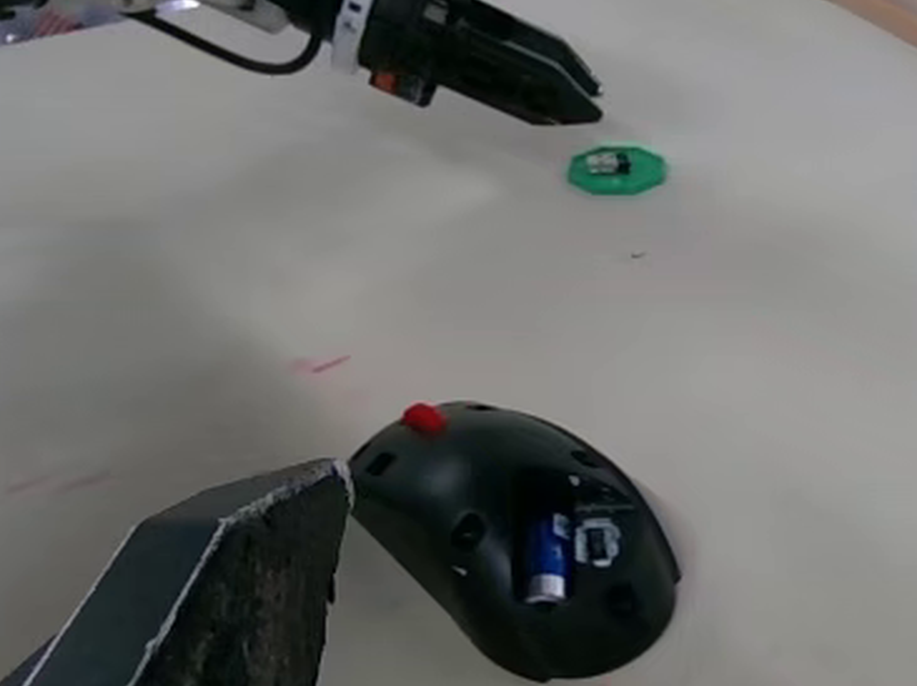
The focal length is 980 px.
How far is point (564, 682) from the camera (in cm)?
23.9
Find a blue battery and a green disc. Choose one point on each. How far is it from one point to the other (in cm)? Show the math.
Blue battery: pixel (549, 534), depth ~ 24.7 cm
Green disc: pixel (617, 166), depth ~ 45.8 cm
Offset in the image plane ~ 15.1 cm
Depth offset = 45.8 - 24.7 = 21.1 cm
Distance = sqrt(offset in the image plane**2 + depth offset**2) = sqrt(15.1**2 + 21.1**2) = 25.9 cm
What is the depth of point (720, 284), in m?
0.382
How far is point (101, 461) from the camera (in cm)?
31.2
